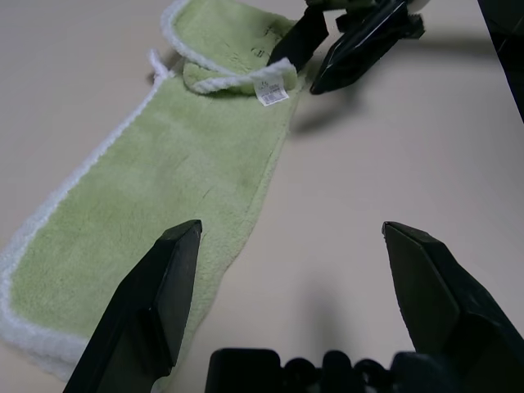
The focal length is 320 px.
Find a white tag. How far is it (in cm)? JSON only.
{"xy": [272, 94], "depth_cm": 28.6}
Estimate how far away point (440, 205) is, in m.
0.218
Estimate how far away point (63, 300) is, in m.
0.170
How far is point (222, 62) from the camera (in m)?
0.295
